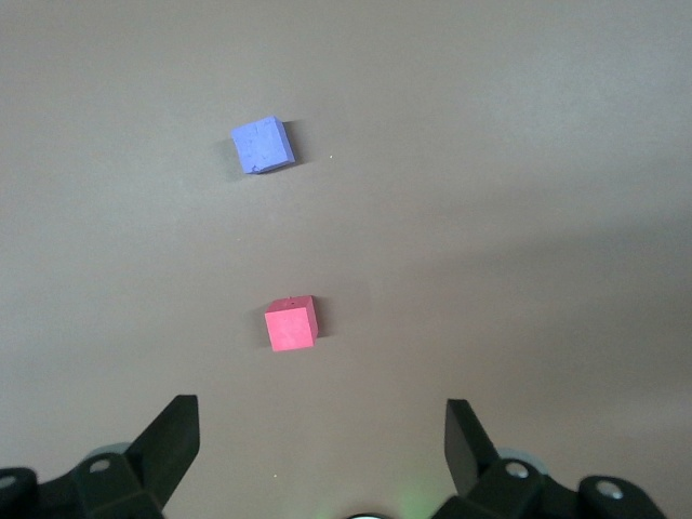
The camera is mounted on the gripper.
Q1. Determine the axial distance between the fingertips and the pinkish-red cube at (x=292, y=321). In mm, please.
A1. 421 mm

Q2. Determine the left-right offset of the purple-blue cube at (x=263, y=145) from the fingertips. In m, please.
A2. Left 0.10 m

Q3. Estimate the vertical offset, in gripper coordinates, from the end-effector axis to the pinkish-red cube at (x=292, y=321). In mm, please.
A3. Down 55 mm

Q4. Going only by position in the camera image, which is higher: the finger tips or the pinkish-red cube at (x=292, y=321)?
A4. The pinkish-red cube at (x=292, y=321)

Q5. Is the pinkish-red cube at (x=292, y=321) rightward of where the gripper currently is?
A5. No

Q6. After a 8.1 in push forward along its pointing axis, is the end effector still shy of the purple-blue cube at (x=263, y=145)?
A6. Yes

